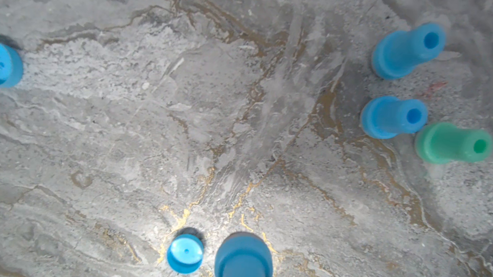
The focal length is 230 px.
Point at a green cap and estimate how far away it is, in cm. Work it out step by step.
Location: (445, 142)
Endpoints: (453, 125), (453, 159)
Apparent size = 159 - 125 = 34 px
Physical size ≈ 2.1 cm
Depth = focal length × physical size / apparent size = 230 × 2.1 / 34 = 14.2 cm
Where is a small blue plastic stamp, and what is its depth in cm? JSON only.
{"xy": [391, 116], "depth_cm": 13.0}
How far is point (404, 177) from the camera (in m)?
0.165
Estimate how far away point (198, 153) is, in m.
0.160
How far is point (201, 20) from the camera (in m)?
0.148
